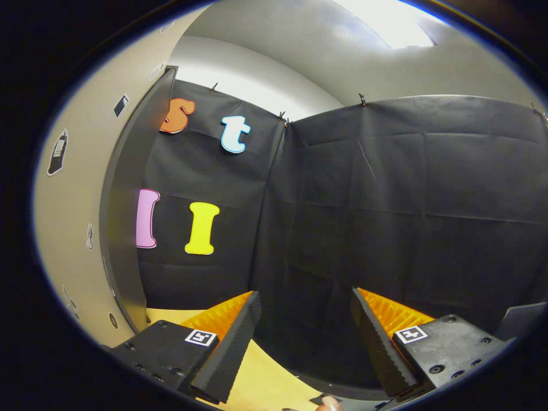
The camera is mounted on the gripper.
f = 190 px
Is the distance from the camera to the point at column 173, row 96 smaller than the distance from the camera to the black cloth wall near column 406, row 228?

nope

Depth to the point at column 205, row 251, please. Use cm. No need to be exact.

Roughly 91 cm from the viewpoint.

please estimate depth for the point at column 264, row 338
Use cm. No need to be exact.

Roughly 88 cm.

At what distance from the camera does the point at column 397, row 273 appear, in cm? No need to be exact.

Roughly 49 cm from the viewpoint.

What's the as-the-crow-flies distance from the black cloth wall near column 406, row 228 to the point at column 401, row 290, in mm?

The distance is about 258 mm.

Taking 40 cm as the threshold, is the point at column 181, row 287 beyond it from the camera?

yep

